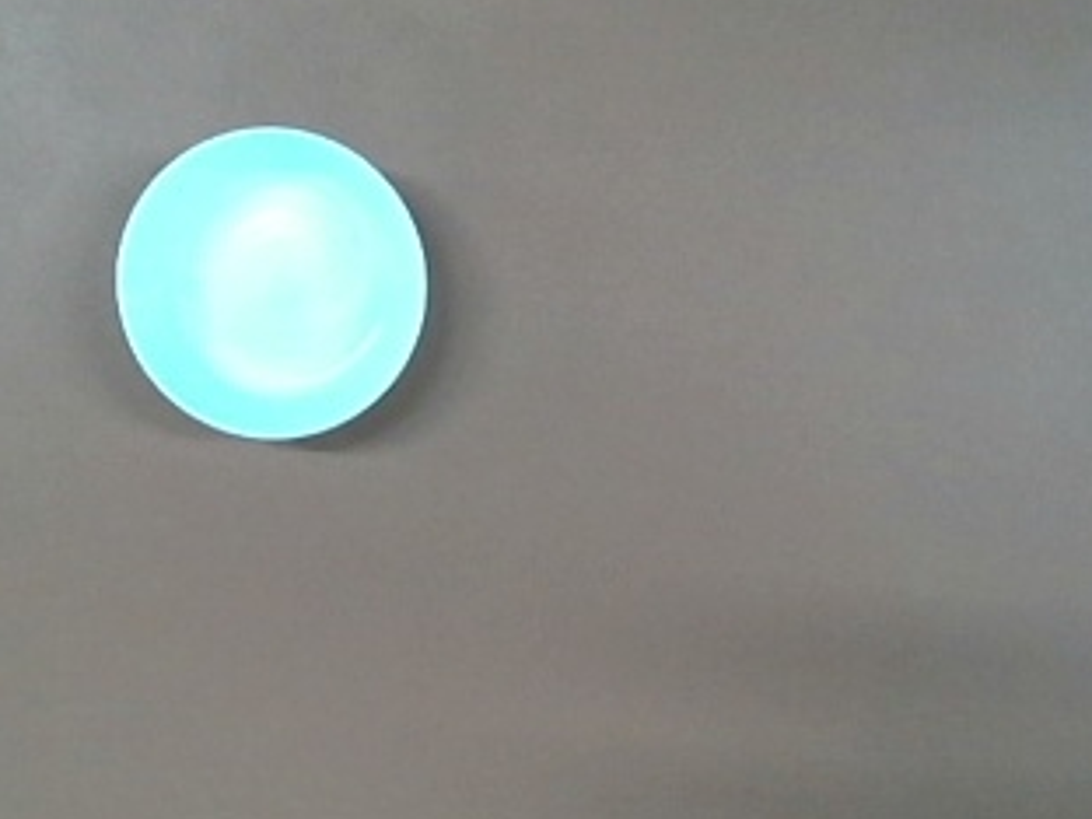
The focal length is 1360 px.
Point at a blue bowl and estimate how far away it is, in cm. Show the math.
Pixel: (274, 288)
Edge pixels: (160, 172), (382, 395)
Apparent span = √((382 − 160)² + (395 − 172)²) = 315 px
Actual span ≈ 12.5 cm
Distance from the camera = focal length × actual span / apparent span = 1360 × 12.5 / 315 = 54.0 cm
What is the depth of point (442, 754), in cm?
59.4
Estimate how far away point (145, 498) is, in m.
0.581
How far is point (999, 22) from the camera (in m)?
0.556
